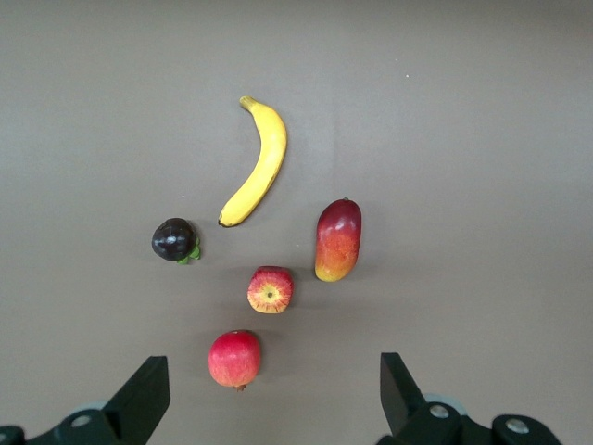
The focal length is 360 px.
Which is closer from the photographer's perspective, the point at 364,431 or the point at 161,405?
the point at 161,405

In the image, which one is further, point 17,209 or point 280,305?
point 17,209

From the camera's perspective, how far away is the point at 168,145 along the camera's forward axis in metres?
0.536

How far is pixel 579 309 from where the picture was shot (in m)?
0.555

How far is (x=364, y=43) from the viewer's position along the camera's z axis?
1.690 ft

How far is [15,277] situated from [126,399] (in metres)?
0.597

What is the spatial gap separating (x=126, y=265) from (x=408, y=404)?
54.0cm

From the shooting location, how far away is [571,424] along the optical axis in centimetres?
57.7

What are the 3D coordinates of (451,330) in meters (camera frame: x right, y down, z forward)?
(0.240, 0.163, 0.562)

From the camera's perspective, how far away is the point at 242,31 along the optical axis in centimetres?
51.6

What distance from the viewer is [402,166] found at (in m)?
0.535

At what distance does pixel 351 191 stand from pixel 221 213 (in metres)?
0.195

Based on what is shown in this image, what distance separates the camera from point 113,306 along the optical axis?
56.7 centimetres

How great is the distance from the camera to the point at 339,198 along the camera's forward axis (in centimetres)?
54.3

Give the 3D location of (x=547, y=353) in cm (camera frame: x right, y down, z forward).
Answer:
(39.3, 20.1, 56.4)

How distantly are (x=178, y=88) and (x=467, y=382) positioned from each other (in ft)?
2.096

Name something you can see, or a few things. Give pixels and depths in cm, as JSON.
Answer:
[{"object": "red pomegranate", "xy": [233, 358], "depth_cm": 50.6}, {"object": "apple", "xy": [271, 290], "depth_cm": 49.5}, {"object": "oblong red-and-yellow fruit", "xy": [338, 239], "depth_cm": 49.3}, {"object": "banana", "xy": [258, 166], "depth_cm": 51.1}, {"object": "small dark purple fruit", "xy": [174, 239], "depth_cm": 49.9}]

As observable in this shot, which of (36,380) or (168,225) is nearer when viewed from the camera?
(168,225)
